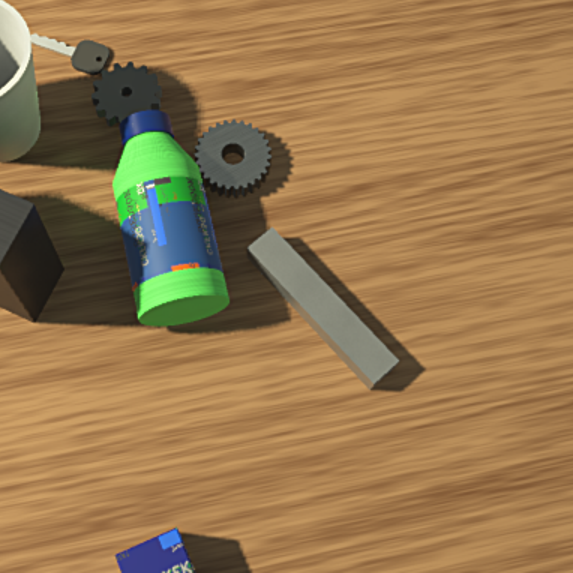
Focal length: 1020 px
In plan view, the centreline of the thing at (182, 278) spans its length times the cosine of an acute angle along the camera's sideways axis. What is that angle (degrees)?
approx. 76 degrees
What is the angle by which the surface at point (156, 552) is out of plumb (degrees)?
approx. 90 degrees
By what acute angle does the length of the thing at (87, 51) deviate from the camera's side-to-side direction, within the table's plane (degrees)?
approx. 20 degrees
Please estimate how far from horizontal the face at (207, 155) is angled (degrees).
approx. 0 degrees
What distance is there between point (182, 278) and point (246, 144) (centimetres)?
approx. 10.6 centimetres
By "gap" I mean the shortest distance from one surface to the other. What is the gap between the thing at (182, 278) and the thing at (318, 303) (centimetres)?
approx. 1.8 centimetres
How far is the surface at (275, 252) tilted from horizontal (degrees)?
approx. 0 degrees
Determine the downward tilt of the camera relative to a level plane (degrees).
approx. 72 degrees
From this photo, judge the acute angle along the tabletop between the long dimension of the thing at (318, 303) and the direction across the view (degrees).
approx. 48 degrees
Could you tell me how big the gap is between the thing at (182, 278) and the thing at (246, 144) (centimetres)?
approx. 0.4 centimetres
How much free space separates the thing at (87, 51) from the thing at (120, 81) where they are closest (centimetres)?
approx. 0.4 centimetres
